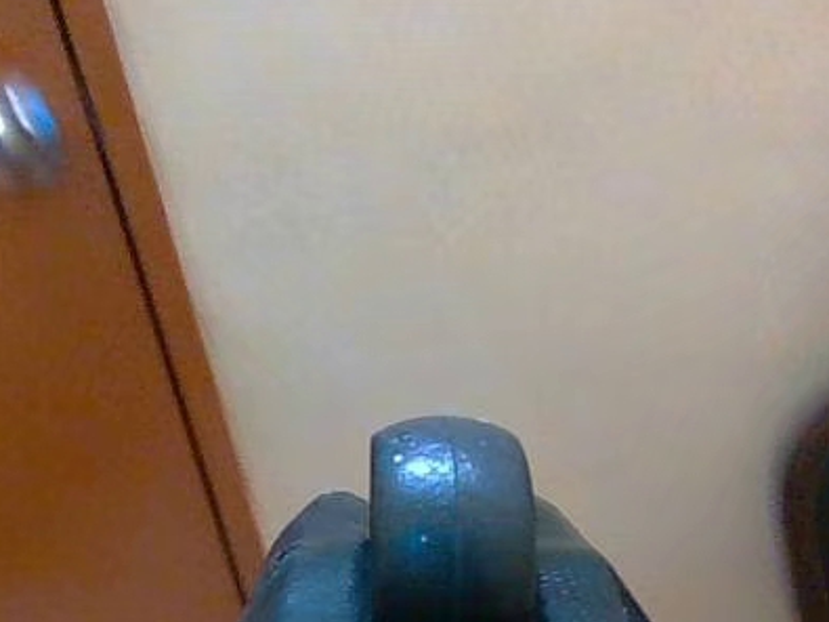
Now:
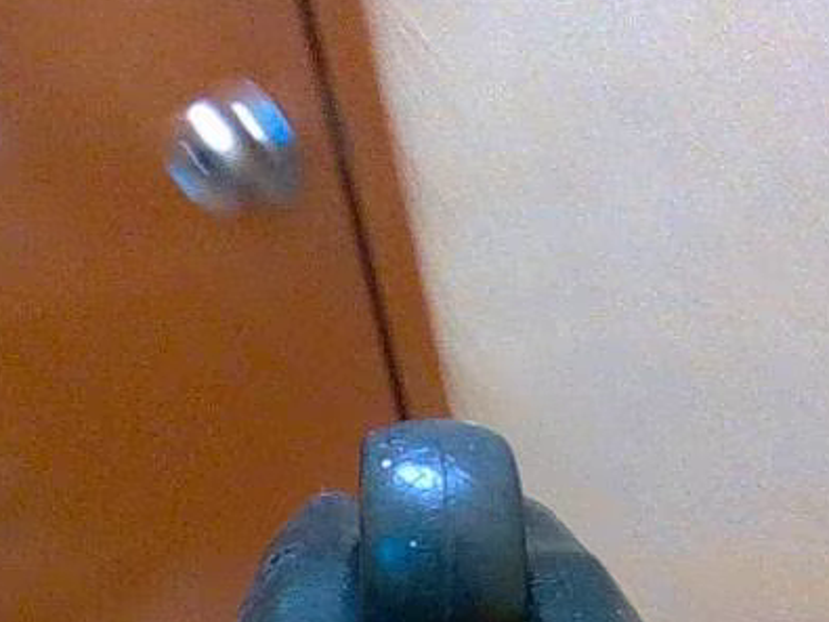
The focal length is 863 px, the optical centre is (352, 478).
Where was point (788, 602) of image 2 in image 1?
hidden
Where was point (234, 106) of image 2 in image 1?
[2, 87]
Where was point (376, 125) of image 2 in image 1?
[121, 109]
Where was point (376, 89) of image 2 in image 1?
[120, 81]
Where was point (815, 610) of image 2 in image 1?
hidden
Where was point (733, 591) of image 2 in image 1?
hidden
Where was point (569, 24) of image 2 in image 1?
[257, 41]
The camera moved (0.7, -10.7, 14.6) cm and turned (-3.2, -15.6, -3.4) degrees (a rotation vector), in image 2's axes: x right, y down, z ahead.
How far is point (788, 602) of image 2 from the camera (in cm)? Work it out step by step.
Match in image 1: hidden, so can't triangulate
Estimated depth ≈ 49.2 cm
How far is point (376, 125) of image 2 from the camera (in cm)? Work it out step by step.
Match in image 1: (121, 109)
Lens distortion: small
Without the rotation = (121, 109) rotated by (3.2, 15.6, 3.4) degrees = (382, 57)
Shift in y = 57 - 125 = -68 px
Pixels from centre = 57 - 478 = -421 px
Depth = (focal length * move down - pixels from centre * move ahead) / shift = (863 * (-10.7) - (-421) * 14.6) / (-68) = (-9234.1 - (-6146.6)) / (-68) = -3087.5 / (-68) = 45.4 cm
